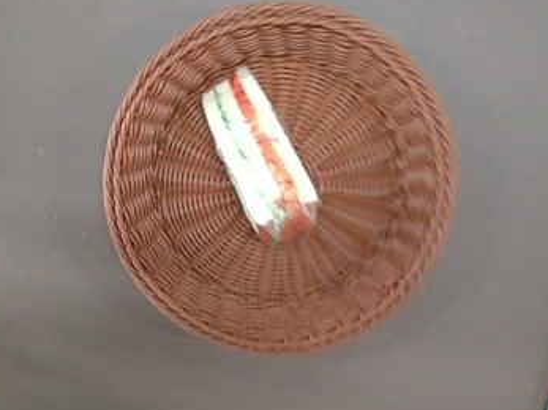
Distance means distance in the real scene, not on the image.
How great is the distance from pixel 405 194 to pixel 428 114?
3.05 inches

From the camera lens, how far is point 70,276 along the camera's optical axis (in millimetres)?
578

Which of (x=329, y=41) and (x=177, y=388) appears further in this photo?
(x=177, y=388)

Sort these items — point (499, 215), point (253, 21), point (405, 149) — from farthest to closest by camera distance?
point (499, 215), point (405, 149), point (253, 21)

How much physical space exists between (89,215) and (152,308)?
10.7 centimetres

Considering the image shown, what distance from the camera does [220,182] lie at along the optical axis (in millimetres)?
557

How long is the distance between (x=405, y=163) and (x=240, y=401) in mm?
280

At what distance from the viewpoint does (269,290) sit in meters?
0.569

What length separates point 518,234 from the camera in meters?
0.585

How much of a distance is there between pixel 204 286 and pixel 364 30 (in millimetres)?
256

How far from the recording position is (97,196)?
1.867ft

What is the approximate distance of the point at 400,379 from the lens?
1.973 ft

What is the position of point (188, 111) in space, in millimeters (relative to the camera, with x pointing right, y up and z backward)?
(-75, 81, -547)

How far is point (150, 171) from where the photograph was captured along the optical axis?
0.549m

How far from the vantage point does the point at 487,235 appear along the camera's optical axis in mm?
585

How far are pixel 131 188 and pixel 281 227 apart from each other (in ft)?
0.469

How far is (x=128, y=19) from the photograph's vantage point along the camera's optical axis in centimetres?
55.0

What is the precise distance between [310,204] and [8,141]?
0.293 meters

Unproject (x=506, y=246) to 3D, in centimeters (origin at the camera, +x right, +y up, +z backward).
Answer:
(21.7, -4.0, -58.6)

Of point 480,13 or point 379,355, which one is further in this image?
point 379,355

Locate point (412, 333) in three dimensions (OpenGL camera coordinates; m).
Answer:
(0.135, -0.126, -0.595)

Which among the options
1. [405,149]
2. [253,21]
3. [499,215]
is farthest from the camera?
[499,215]

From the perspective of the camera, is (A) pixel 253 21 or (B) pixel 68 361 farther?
(B) pixel 68 361
